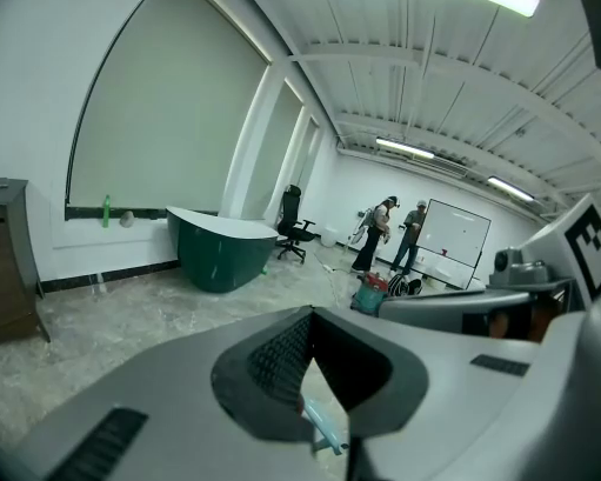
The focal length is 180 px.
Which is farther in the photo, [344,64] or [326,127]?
[326,127]

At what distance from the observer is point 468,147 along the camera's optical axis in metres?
2.116

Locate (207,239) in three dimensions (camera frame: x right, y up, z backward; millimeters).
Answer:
(-654, -1, -1187)

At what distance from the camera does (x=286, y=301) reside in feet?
5.861

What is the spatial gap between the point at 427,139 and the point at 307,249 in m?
3.168

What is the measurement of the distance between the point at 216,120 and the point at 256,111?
541mm

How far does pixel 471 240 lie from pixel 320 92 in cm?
362.5

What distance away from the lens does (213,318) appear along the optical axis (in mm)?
1243

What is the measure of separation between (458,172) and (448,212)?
4.482 feet

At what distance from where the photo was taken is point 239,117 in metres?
1.710

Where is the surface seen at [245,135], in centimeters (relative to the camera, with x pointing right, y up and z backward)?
(-67.9, 124.2, -187.2)

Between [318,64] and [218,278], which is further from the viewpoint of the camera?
[318,64]

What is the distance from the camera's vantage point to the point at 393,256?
4.322 meters

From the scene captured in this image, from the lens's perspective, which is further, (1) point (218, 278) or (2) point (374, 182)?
(2) point (374, 182)

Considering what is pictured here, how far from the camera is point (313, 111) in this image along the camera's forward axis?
268.6 centimetres

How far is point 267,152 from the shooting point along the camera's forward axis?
2.355m

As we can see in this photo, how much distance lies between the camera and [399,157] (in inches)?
145.50

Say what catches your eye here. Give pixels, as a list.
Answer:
- teal dustpan [321, 431]
